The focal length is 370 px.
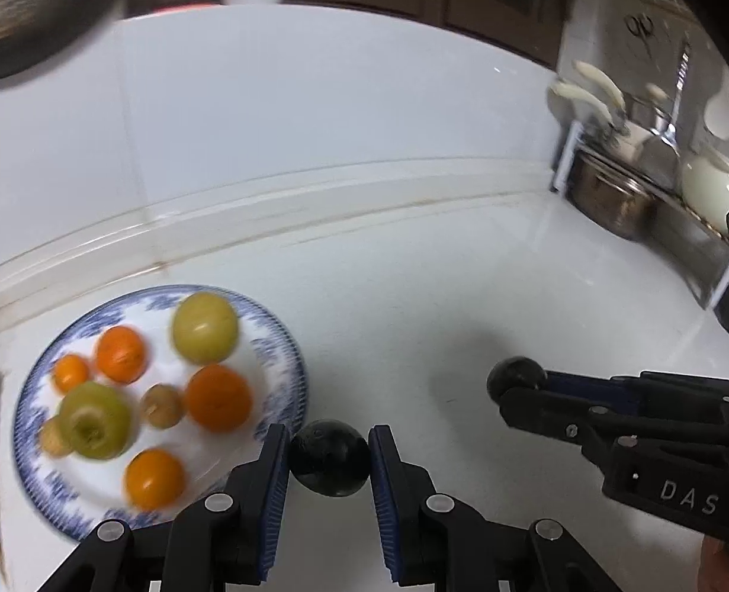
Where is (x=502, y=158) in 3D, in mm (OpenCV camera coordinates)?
(232, -233, 548)

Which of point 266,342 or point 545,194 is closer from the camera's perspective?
point 266,342

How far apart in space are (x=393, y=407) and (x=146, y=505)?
161 millimetres

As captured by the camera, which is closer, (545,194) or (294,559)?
(294,559)

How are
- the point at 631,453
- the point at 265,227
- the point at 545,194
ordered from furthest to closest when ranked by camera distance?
the point at 545,194, the point at 265,227, the point at 631,453

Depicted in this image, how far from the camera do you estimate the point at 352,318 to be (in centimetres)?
29.0

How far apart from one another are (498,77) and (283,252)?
39.8 cm

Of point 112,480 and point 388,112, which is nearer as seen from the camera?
point 112,480

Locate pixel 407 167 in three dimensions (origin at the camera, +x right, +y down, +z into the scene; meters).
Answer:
(0.057, -0.166, 0.445)

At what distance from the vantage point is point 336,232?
15.60 inches

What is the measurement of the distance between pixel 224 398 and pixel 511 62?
0.56 meters

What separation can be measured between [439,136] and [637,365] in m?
0.36

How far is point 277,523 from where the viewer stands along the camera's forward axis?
0.08 meters

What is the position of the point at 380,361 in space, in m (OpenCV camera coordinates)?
(0.012, 0.047, 0.257)

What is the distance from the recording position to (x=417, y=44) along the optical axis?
341 millimetres

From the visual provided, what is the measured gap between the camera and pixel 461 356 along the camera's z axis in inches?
10.69

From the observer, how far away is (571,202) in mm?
636

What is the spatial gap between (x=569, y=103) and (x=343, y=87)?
504 mm

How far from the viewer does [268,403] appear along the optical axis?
0.21 m

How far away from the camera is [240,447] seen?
183 mm

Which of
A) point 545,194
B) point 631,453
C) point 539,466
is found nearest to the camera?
point 631,453

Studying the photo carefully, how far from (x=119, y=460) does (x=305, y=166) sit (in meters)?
0.32

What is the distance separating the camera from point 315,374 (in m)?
0.24
